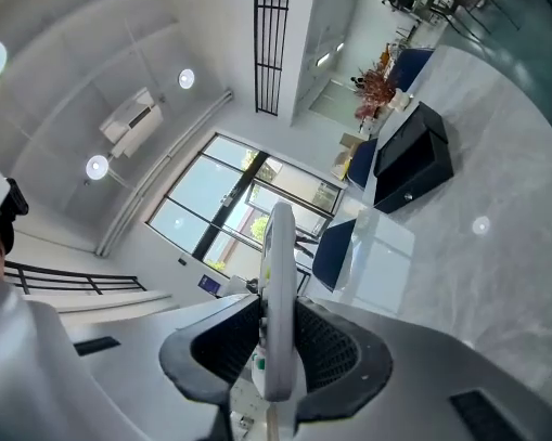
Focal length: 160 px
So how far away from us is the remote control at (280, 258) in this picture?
Around 0.105 m

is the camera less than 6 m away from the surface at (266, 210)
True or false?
True

